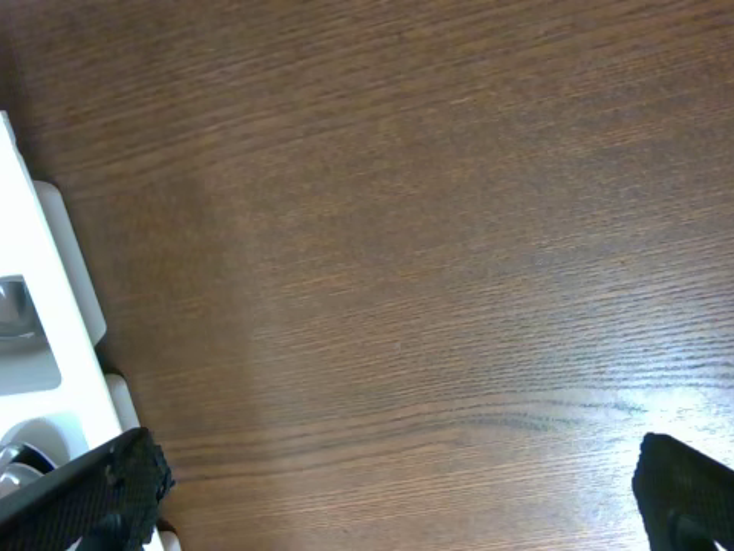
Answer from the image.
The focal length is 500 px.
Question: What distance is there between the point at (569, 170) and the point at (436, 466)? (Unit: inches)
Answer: That's roughly 6.6 in.

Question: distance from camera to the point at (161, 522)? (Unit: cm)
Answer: Estimated at 30.4 cm.

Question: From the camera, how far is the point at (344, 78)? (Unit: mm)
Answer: Around 221 mm.

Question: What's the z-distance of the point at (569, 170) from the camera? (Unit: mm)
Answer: It's 218 mm away.

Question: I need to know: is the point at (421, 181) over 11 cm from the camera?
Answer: Yes

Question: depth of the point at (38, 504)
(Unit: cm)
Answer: I'd estimate 6.7 cm.

